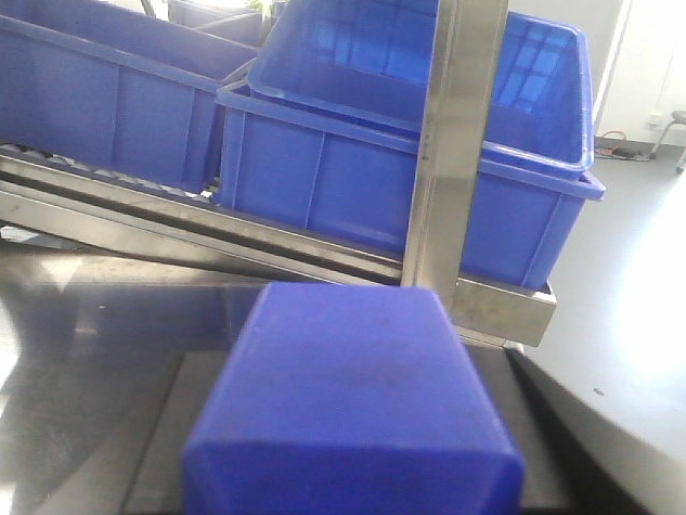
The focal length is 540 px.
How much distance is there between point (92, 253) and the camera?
65.6 centimetres

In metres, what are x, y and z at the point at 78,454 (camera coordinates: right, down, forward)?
(-0.187, 0.140, 0.387)

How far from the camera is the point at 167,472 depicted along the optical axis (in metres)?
0.076

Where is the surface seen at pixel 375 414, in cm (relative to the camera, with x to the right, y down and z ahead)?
(0.4, 2.2, 7.4)

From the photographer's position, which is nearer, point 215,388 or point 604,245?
point 215,388

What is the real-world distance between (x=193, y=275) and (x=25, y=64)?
372mm

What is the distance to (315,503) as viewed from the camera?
7.0cm

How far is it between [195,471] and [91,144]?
770mm

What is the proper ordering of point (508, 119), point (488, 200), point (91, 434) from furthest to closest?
1. point (508, 119)
2. point (488, 200)
3. point (91, 434)

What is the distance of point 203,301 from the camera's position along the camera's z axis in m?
0.582

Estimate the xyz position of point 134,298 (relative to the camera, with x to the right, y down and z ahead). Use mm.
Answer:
(-222, 44, 575)

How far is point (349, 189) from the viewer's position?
0.669 metres

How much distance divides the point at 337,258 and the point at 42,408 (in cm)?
35.3

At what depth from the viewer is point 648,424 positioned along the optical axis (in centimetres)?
134.6

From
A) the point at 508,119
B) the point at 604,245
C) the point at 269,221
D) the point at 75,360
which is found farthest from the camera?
the point at 604,245

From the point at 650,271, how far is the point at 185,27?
197.6cm

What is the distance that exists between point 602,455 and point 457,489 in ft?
0.076

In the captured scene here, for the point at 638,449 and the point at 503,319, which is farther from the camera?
the point at 503,319

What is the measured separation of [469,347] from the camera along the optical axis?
10.7 centimetres

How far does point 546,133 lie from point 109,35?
2.317 feet

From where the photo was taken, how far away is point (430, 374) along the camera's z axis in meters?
0.082

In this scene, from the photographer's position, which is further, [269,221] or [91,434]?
[269,221]

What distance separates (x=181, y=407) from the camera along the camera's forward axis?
0.089m
